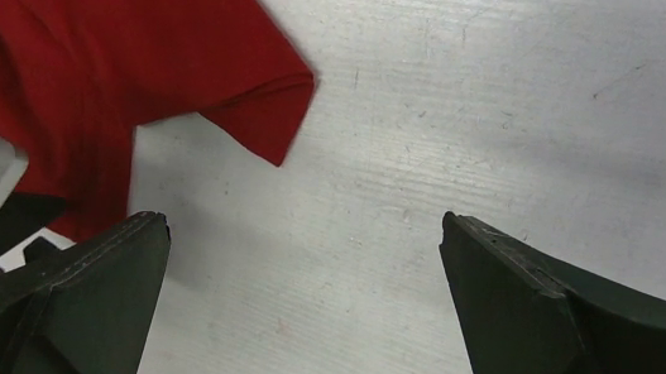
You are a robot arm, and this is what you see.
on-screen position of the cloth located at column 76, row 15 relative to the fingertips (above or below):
Above
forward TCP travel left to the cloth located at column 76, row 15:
16 cm
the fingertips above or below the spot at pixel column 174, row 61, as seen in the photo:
Below
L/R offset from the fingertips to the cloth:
Left 13 cm
